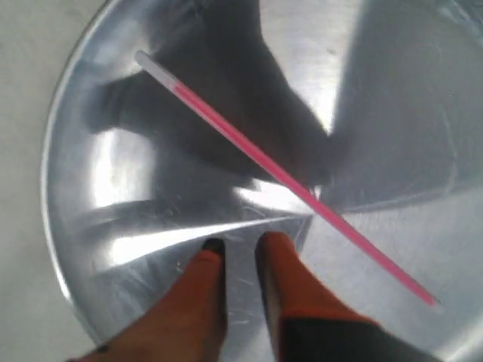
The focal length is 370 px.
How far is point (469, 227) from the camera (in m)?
0.177
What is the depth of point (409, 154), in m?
0.170
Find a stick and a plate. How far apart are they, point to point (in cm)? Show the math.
Stick: at (279, 170), depth ~ 18.0 cm
Plate: at (84, 182), depth ~ 18.5 cm
Gap across the image ~ 9.6 cm
Depth gap = 18.5 - 18.0 = 0.5 cm
Straight-line distance = sqrt(gap across the image**2 + depth gap**2) = sqrt(9.6**2 + 0.5**2) = 9.6 cm
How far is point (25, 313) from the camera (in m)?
0.211
